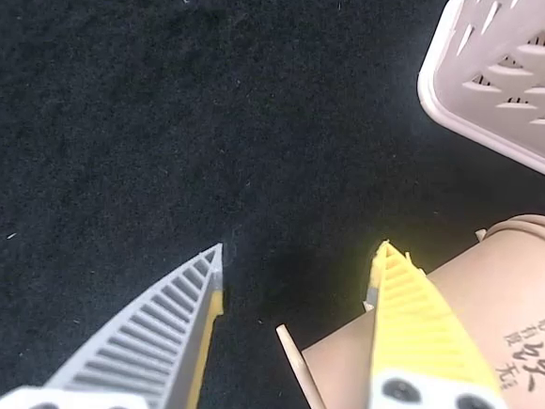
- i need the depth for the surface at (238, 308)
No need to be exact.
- 17 centimeters
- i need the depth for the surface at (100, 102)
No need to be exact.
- 17 centimeters
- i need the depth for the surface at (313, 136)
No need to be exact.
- 18 centimeters
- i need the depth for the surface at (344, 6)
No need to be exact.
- 19 centimeters
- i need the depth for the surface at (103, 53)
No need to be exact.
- 17 centimeters
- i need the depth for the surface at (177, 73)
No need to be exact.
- 18 centimeters
